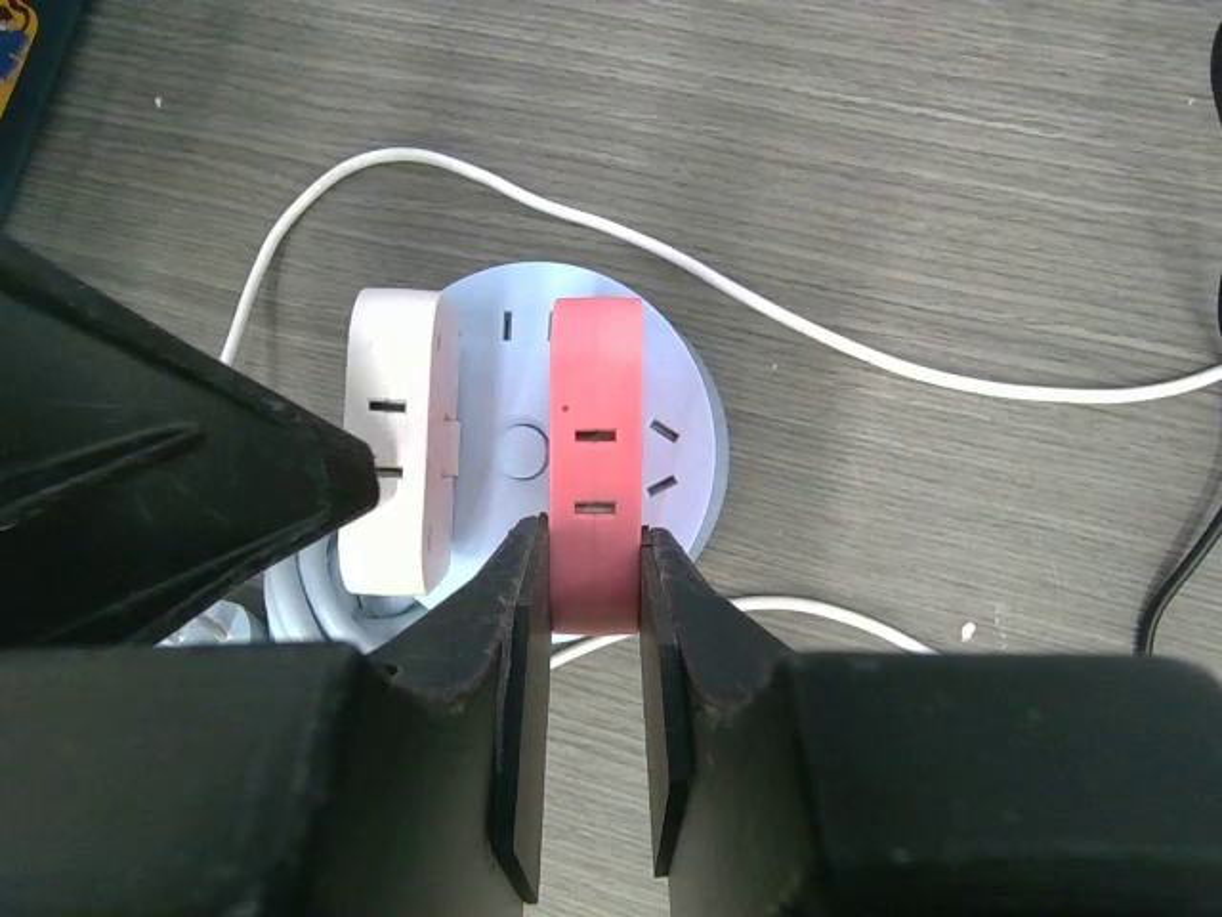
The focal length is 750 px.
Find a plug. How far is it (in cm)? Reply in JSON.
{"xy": [401, 390], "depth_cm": 14.5}
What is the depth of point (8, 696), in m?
0.033
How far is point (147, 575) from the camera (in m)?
0.105
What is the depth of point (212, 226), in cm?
24.4
